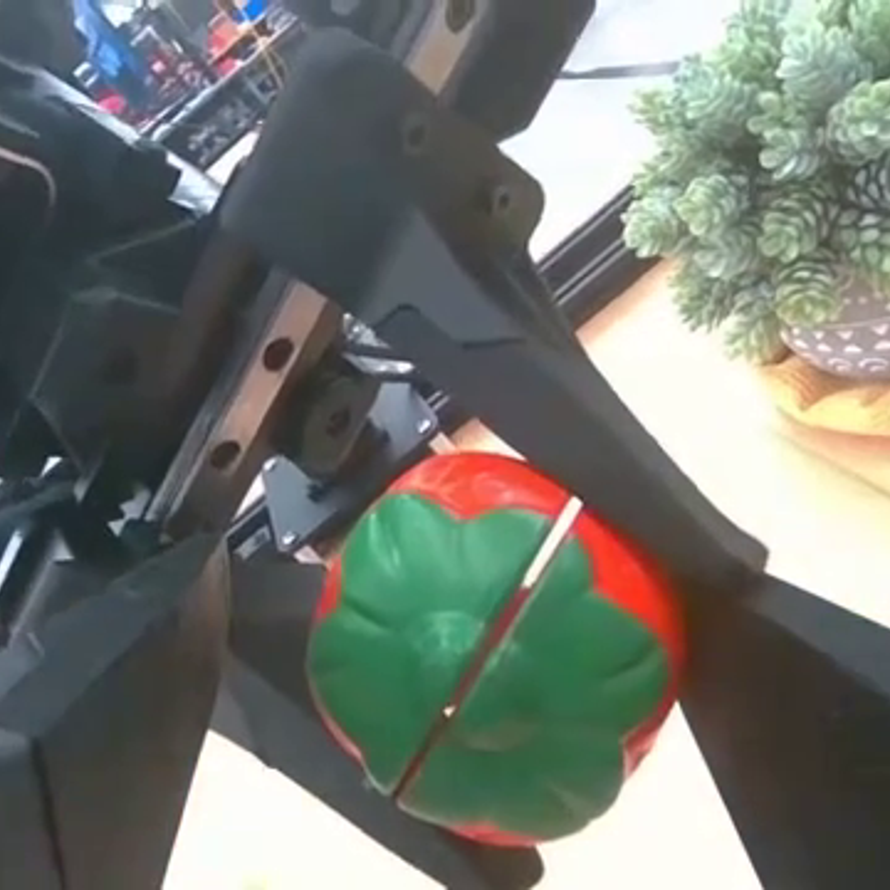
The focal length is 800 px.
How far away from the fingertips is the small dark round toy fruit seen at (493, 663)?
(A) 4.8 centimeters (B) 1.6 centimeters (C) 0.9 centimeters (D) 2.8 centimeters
D
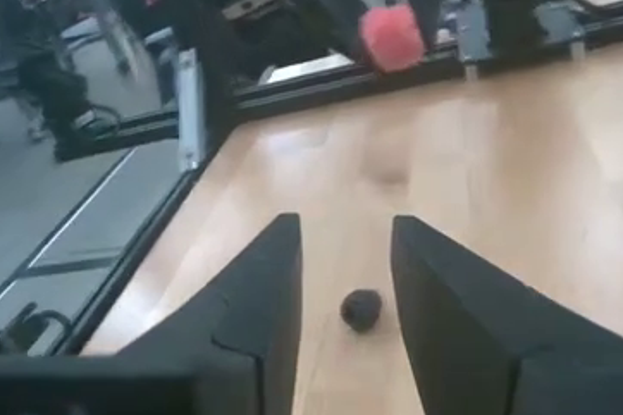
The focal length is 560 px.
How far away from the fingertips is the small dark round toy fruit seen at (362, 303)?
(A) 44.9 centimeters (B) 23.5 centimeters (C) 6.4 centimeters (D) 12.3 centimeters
B
